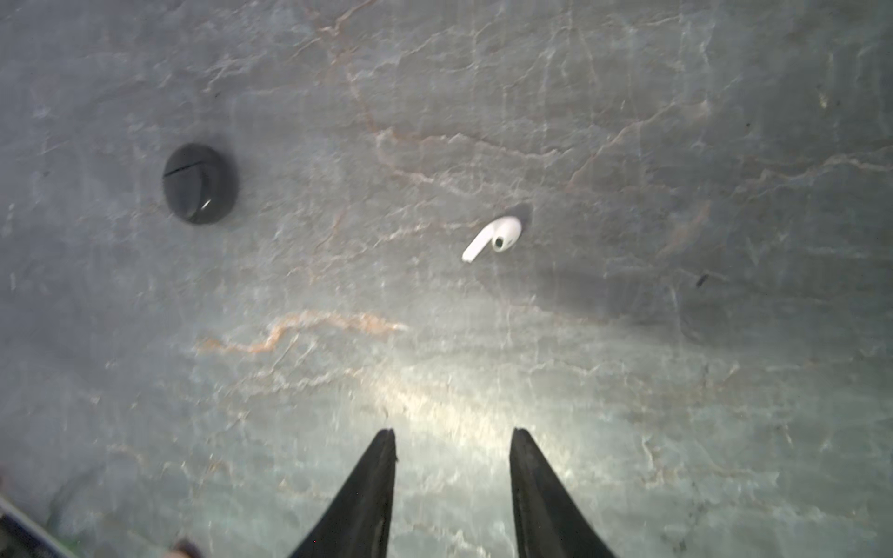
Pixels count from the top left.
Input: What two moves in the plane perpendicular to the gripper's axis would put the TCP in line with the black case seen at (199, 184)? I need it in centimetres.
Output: It's 15.5 centimetres to the left and 4.3 centimetres up.
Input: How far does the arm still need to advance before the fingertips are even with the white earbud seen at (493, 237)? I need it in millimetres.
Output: 78 millimetres or so.
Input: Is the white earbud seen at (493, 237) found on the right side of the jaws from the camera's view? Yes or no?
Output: yes
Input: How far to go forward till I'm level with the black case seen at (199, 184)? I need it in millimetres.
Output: 137 millimetres or so.
